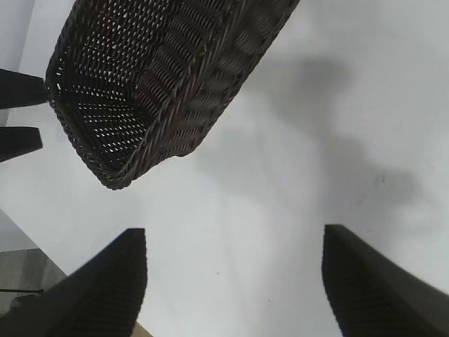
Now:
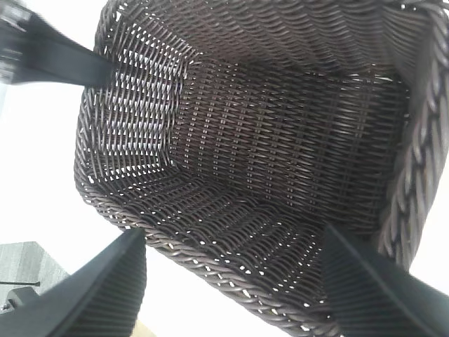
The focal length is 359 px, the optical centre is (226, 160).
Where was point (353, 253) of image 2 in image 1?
on the gripper
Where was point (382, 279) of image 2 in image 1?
on the gripper
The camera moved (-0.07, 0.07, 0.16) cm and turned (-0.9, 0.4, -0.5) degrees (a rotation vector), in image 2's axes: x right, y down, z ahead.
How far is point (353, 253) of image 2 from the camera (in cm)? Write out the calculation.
In image 1: it moves with the camera, so can't triangulate
Estimated depth ~ 9.7 cm
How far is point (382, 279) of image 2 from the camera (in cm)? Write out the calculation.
In image 1: it moves with the camera, so can't triangulate
Estimated depth ~ 8.4 cm
